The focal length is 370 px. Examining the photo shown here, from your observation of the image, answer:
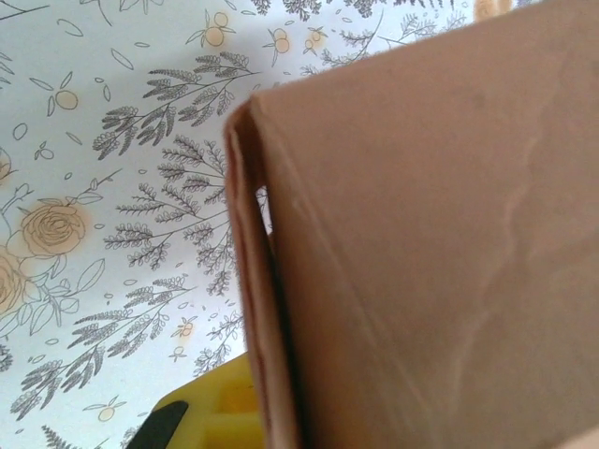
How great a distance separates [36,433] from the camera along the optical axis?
0.196 meters

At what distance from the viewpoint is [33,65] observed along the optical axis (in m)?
0.169

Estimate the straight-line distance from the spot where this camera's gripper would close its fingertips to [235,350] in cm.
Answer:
18.4

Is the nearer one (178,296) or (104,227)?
(104,227)

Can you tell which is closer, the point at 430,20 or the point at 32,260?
the point at 32,260

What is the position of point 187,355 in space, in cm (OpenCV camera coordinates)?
(-7.6, 8.7, 24.1)

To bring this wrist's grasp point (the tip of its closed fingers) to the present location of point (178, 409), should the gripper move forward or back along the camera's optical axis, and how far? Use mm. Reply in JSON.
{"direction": "back", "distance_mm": 32}

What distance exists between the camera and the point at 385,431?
0.190 feet

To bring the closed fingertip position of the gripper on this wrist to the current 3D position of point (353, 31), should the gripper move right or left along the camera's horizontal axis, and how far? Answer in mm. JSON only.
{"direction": "right", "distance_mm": 37}

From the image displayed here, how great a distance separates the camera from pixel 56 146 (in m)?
0.180

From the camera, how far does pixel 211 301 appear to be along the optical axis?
24.4cm

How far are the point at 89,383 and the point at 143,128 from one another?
0.149 m

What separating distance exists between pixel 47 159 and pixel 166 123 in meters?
0.062

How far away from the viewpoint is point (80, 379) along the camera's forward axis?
0.204m

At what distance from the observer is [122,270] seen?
20.8cm

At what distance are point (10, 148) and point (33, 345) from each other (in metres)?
0.101

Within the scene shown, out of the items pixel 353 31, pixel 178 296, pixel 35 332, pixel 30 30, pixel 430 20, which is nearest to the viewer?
pixel 30 30

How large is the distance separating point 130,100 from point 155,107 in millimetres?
13

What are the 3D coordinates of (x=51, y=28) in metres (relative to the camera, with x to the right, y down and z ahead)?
(-0.119, -0.093, 0.171)

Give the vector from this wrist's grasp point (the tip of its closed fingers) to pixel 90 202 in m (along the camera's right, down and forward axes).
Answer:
(-0.115, -0.046, 0.099)

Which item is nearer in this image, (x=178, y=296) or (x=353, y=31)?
(x=178, y=296)

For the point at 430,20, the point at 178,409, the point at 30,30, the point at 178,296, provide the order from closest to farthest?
the point at 178,409 → the point at 30,30 → the point at 178,296 → the point at 430,20

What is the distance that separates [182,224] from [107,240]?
4.3 centimetres

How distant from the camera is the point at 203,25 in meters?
0.211

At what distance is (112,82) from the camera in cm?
19.0

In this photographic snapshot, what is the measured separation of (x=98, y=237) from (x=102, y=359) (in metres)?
0.073

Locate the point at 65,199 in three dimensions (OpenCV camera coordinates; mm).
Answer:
(-122, -13, 186)
